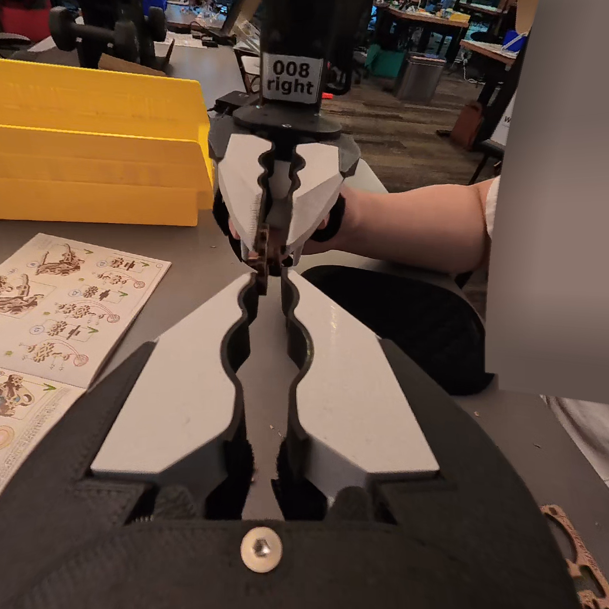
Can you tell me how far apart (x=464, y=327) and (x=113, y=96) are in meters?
0.511

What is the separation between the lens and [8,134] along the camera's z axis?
281 mm

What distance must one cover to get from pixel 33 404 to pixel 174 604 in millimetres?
234

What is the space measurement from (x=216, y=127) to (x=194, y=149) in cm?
13.3

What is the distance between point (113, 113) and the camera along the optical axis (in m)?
0.459

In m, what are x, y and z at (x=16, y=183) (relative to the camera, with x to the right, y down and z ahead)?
(-0.280, -0.118, 0.316)

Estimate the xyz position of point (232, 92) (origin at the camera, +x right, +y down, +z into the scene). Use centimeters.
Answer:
(-17.4, -50.4, 81.9)

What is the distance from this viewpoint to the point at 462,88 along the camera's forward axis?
456.9cm

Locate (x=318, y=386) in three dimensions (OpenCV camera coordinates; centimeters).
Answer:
(0.3, 1.9, 8.2)

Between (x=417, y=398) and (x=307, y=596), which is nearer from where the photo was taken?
(x=307, y=596)

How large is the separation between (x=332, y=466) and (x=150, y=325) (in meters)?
0.259

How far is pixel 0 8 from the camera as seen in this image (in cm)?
289.8

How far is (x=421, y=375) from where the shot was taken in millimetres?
88

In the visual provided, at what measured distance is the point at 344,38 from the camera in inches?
72.96

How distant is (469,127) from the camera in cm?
297.0

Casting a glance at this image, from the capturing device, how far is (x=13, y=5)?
309.2cm

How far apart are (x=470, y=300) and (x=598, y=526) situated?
1.530 metres

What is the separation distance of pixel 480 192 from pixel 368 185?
0.191 m

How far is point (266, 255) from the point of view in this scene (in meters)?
0.143
